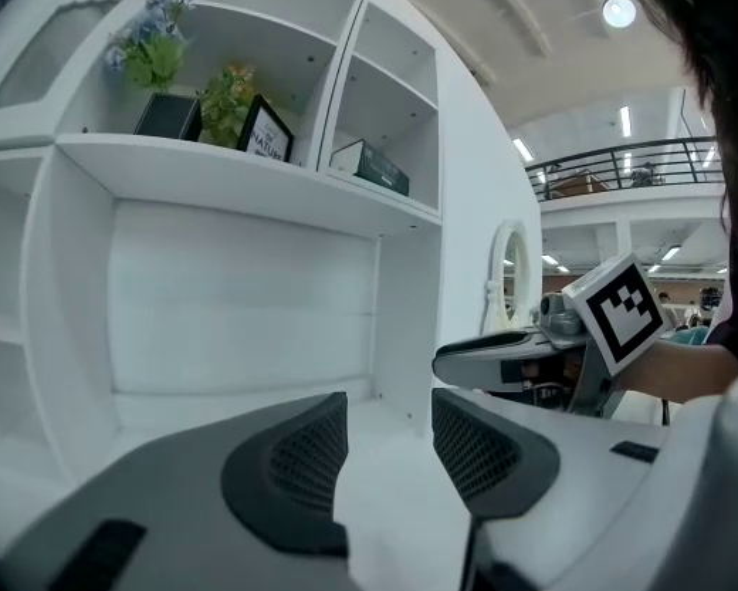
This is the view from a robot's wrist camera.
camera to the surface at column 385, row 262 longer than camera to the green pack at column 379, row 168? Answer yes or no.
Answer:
Yes.
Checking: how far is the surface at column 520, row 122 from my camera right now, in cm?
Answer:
311.7 cm.
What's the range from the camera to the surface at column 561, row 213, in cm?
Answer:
260.4 cm.
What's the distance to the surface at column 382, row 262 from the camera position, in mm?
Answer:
628 mm.
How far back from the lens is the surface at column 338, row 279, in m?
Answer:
0.586 m.
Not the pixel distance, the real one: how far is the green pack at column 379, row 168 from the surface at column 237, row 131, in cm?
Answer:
31.2 cm.
